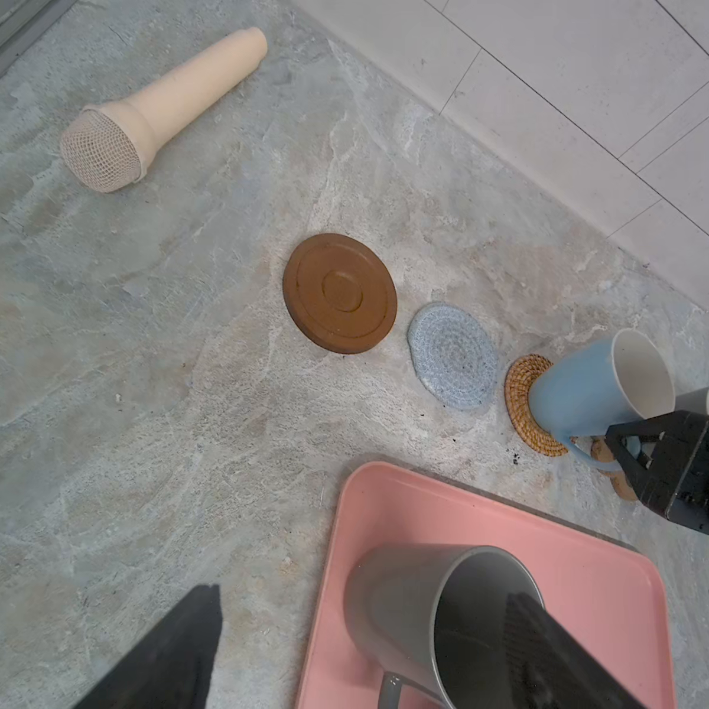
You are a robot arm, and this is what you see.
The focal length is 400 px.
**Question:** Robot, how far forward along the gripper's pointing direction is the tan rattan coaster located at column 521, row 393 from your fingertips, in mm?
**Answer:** 302

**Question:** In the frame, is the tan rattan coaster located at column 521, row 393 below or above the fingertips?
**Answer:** above

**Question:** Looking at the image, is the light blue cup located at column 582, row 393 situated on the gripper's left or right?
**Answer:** right

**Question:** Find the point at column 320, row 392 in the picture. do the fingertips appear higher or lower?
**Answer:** lower

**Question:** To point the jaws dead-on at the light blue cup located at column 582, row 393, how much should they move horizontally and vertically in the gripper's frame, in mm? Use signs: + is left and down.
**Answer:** [-195, 90]

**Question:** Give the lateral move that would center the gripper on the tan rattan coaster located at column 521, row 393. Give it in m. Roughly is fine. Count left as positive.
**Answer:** -0.16

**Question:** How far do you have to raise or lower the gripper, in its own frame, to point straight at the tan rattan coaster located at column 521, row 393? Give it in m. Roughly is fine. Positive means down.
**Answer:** 0.12

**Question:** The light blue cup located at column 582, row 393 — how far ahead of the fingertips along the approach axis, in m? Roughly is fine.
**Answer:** 0.25

